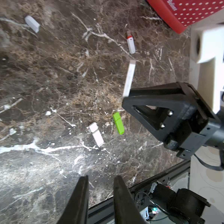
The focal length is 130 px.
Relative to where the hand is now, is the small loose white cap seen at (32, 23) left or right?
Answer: Left
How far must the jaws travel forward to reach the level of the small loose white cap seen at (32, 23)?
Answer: ~0.182 metres
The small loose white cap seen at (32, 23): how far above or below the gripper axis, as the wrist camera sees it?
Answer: Up 0.116 metres
